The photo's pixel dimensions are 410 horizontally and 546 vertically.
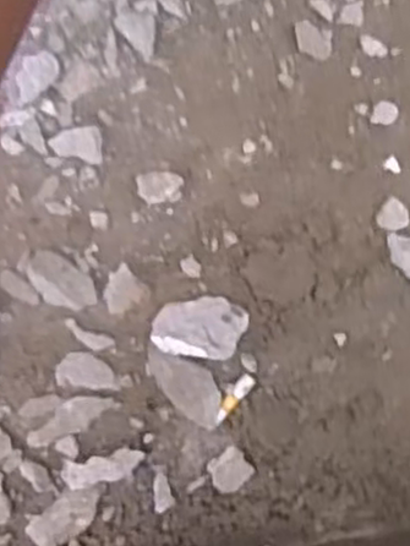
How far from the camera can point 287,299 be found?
0.487 metres

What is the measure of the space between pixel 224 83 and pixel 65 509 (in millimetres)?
250

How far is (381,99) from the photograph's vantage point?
49.3 cm

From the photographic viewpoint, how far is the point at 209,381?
48.1 centimetres

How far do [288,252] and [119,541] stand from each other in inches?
7.38

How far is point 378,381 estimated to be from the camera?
497 millimetres

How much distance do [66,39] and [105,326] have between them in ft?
0.509

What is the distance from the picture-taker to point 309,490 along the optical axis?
1.603ft

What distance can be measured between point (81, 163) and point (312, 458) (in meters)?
0.210

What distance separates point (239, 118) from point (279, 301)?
10.4cm

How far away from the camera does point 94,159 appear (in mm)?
480

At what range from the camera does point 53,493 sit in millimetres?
477

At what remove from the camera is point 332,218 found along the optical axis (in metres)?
0.495

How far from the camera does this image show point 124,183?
1.587 ft

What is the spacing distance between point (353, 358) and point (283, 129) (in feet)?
0.443

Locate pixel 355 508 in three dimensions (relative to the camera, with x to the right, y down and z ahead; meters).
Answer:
(0.087, 0.136, 0.494)

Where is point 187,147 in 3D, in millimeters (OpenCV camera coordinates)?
(-9, -69, 483)

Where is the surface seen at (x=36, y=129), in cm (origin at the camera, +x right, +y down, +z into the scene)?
(-9.1, -7.7, 47.1)
